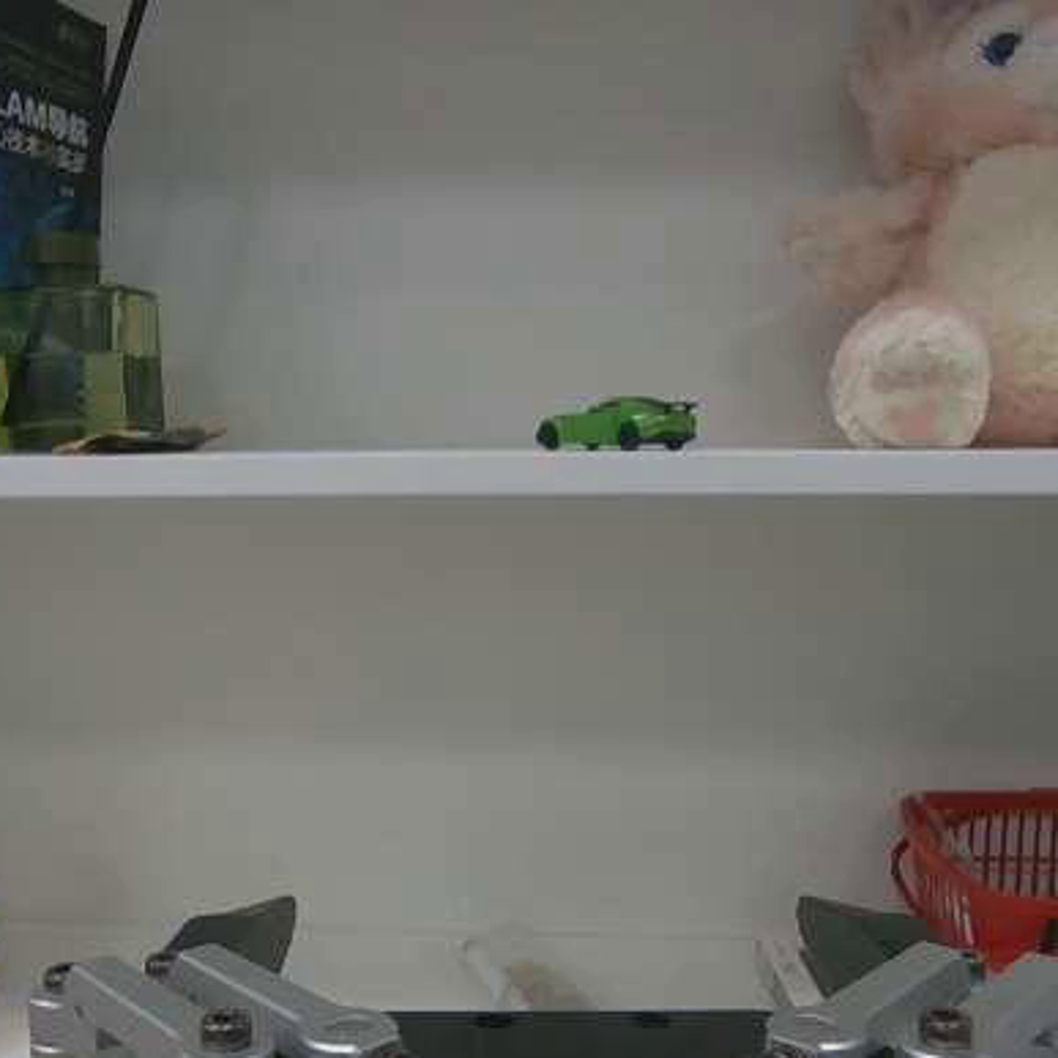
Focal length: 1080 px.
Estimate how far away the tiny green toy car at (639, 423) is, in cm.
52.6
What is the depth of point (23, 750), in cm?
77.3
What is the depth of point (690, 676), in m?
0.725
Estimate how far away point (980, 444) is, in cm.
56.0
